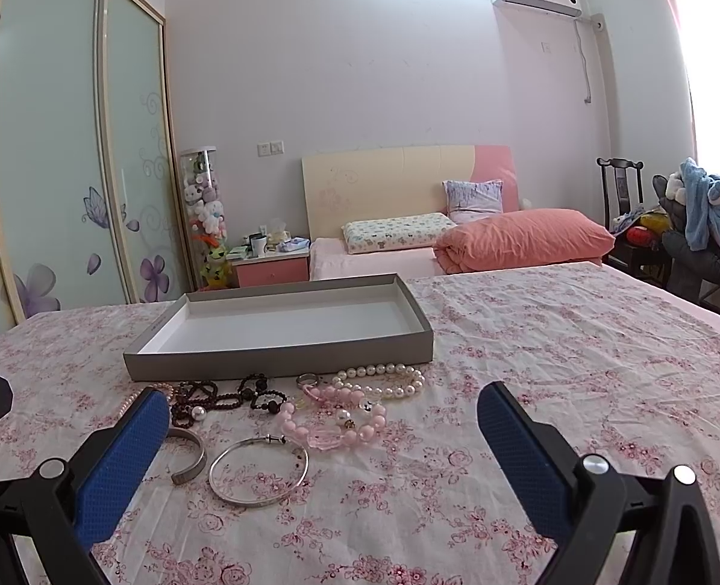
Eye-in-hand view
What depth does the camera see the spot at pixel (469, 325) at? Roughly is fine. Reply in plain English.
The distance from the camera to the spot at pixel (469, 325) is 43 centimeters.
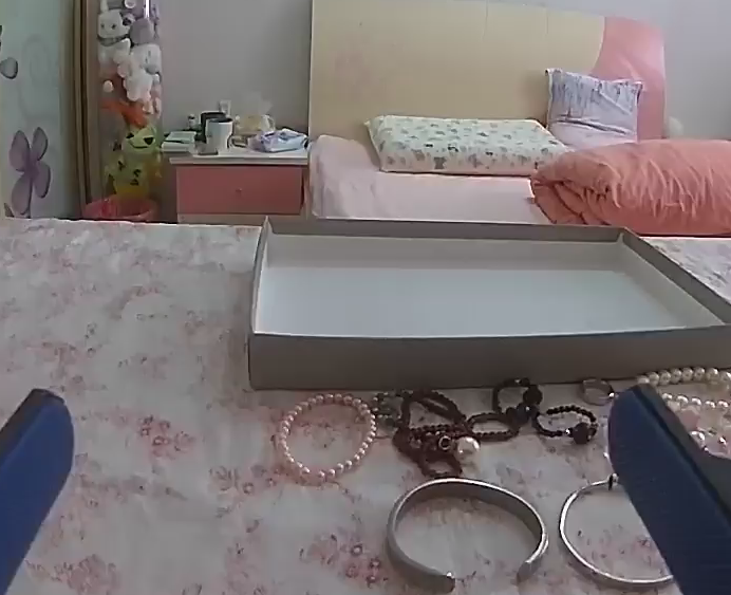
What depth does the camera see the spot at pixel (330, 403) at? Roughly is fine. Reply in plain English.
The distance from the camera to the spot at pixel (330, 403) is 35 centimeters.
